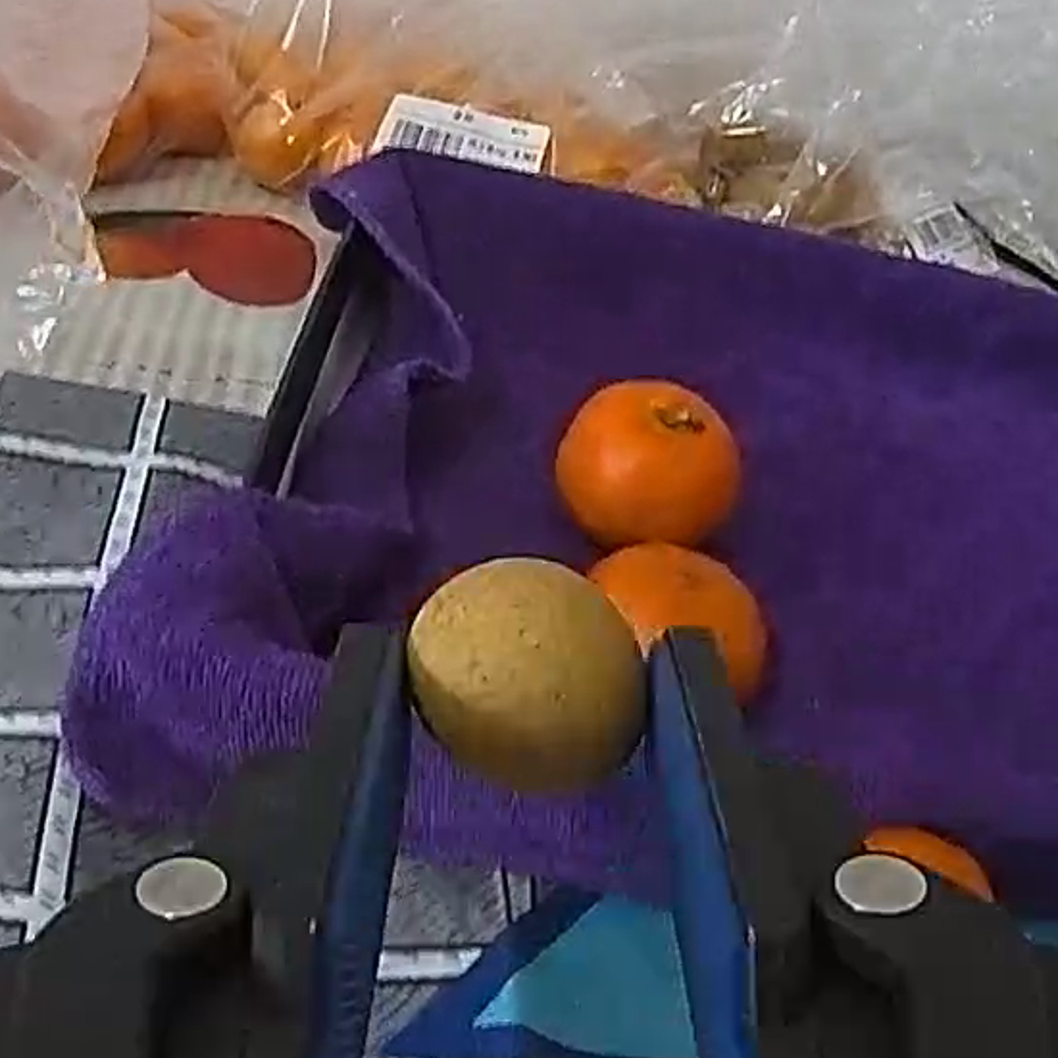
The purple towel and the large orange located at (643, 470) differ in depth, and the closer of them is the large orange.
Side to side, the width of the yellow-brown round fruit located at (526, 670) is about 0.023 metres.
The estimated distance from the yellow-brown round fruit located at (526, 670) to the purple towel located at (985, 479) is 0.263 metres.
